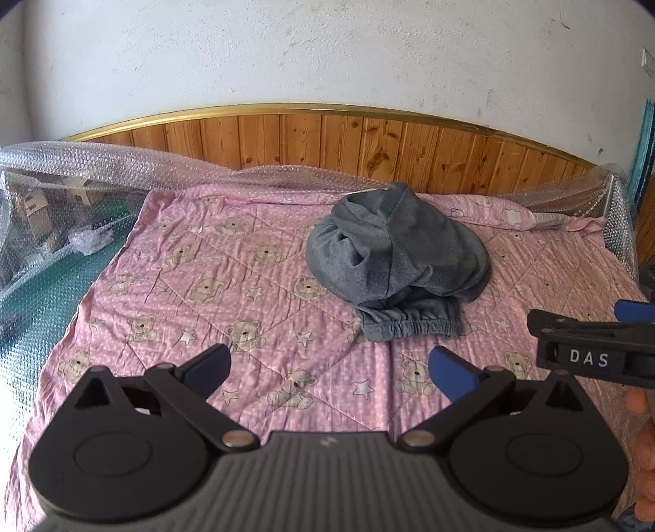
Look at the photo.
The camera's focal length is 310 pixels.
For this image, is the camera closer to the spot at pixel column 152, row 256 or not, when compared with the spot at pixel column 431, row 433?
No
Seen from the camera, which is farther off, the spot at pixel column 422, row 273 or the spot at pixel column 256, row 179? Use a full sentence.
Of the pair the spot at pixel column 422, row 273 and the spot at pixel column 256, row 179, the one farther out is the spot at pixel column 256, row 179.
Which has the larger distance to the camera, the spot at pixel column 86, row 180 or the spot at pixel column 130, row 366? Use a full sentence.
Comparing the spot at pixel column 130, row 366 and the spot at pixel column 86, row 180, the more distant object is the spot at pixel column 86, row 180.
